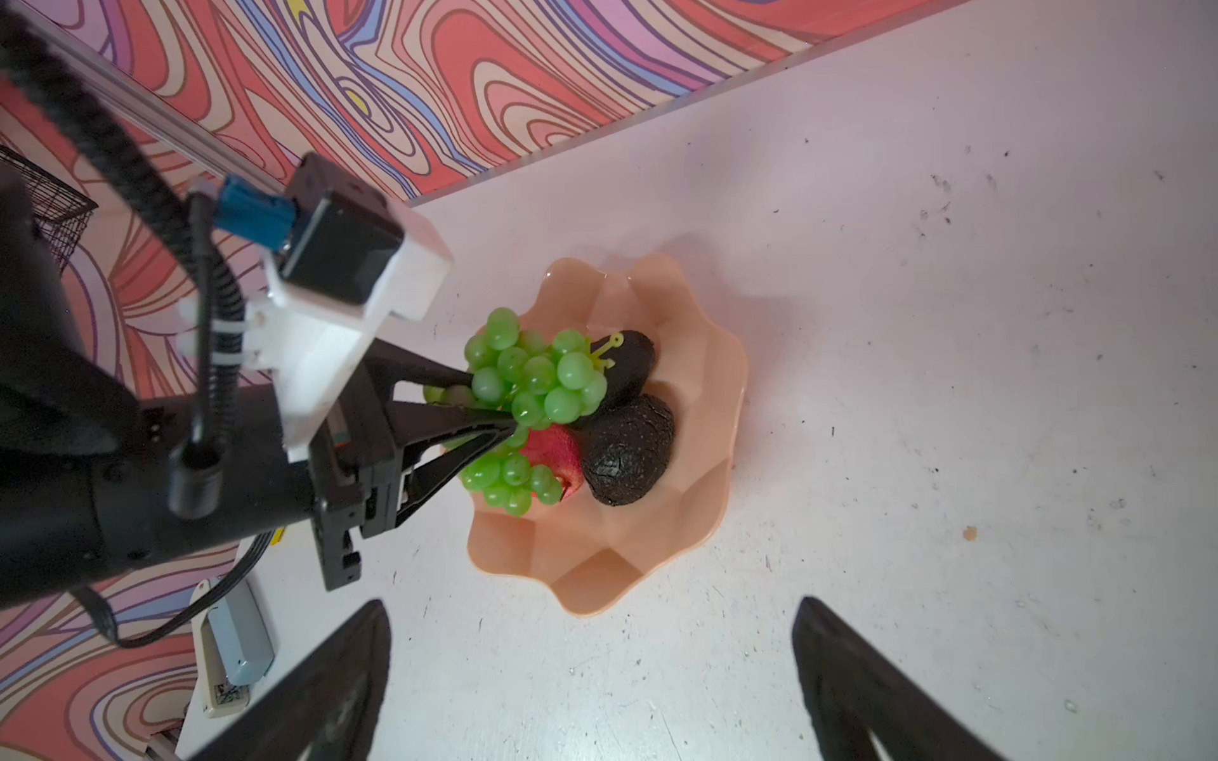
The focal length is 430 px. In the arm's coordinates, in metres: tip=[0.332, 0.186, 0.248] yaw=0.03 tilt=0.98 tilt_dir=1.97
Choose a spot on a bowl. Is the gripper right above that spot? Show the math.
Bowl: pixel (660, 528)
Going straight down, the gripper lands at: (749, 593)
Error right in the picture ~ -0.047 m
Error up in the picture ~ 0.038 m
Picture right, in the arm's axes = (cos(yaw), sin(yaw)) = (cos(0.03), sin(0.03)) = (1.000, 0.030)
Picture up, in the arm's axes = (-sin(yaw), cos(yaw)) = (-0.030, 1.000)
Move = error right * picture right + error up * picture up = -0.047 * (1.000, 0.030) + 0.038 * (-0.030, 1.000) = (-0.048, 0.037) m
New position = tip + move = (0.332, 0.186) + (-0.048, 0.037) = (0.284, 0.223) m
Length of the move = sqrt((-0.048)**2 + 0.037**2) = 0.061 m
Lined up (within 0.02 m)? 0.061 >= 0.02, so no
